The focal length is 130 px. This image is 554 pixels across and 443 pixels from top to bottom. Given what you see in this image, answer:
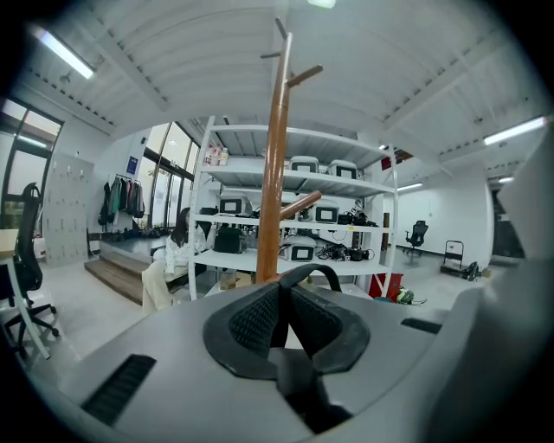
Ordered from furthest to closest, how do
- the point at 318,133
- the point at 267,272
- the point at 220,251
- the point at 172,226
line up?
1. the point at 172,226
2. the point at 220,251
3. the point at 318,133
4. the point at 267,272

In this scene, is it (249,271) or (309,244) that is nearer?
(249,271)

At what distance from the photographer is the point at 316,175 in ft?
3.338

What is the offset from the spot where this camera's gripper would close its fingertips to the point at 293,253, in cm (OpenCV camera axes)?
(11.9, 25.4, 106.7)

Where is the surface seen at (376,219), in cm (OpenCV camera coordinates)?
(127.5, -1.8, 148.9)

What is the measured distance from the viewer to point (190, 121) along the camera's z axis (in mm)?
3732

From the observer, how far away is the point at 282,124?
187mm

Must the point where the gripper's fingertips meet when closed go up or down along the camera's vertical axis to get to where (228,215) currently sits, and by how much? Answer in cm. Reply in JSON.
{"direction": "up", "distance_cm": 10.3}

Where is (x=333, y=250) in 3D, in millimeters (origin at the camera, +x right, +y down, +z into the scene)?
(612, 342, 1410)

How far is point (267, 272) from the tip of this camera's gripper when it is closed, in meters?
0.071

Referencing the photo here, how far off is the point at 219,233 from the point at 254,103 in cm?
187.6

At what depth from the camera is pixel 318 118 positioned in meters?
1.574

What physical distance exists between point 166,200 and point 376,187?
6.039m

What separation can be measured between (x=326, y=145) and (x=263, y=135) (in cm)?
64.1

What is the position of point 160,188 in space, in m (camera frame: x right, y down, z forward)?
(-4.292, -1.172, 3.643)

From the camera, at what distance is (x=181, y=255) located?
1.089m

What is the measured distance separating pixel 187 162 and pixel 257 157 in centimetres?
539.6

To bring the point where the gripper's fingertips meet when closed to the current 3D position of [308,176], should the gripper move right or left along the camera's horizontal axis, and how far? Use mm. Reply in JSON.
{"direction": "right", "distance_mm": 224}

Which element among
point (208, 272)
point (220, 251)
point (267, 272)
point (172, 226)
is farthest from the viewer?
point (172, 226)

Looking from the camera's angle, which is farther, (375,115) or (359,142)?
(375,115)

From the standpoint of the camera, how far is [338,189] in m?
1.291

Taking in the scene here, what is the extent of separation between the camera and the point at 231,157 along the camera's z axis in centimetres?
154.1

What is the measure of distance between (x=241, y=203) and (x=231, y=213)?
0.438 ft

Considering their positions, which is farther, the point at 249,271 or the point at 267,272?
the point at 249,271

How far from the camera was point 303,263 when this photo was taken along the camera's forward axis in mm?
1178

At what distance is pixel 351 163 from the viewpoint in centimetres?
115.1

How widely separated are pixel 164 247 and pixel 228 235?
2.563 ft
